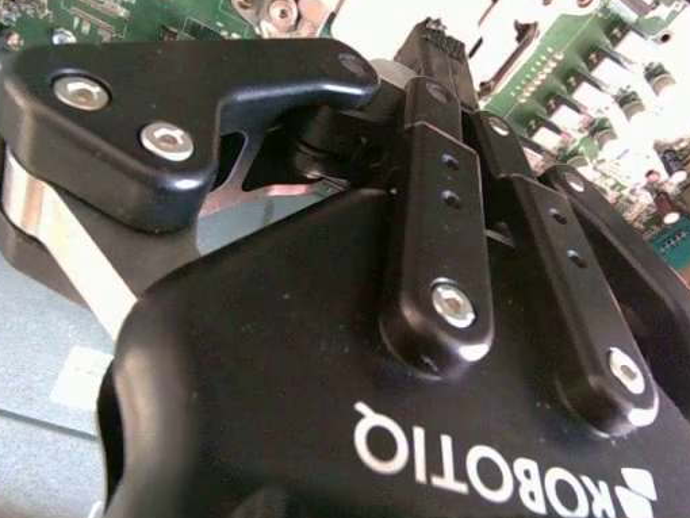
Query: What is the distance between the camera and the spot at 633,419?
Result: ~0.064m.
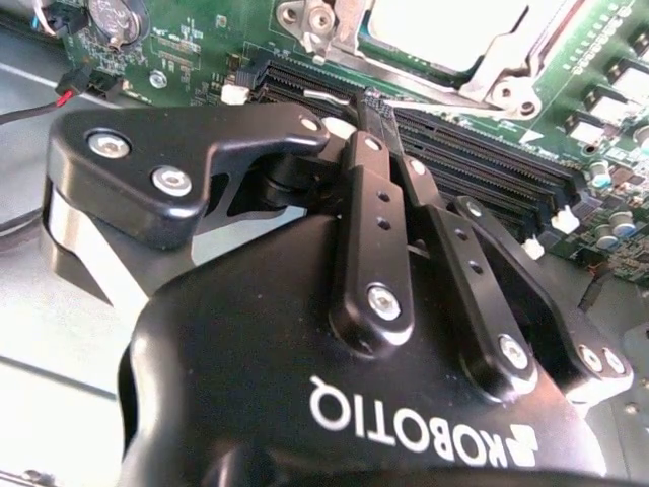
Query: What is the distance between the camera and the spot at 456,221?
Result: ~0.094m.
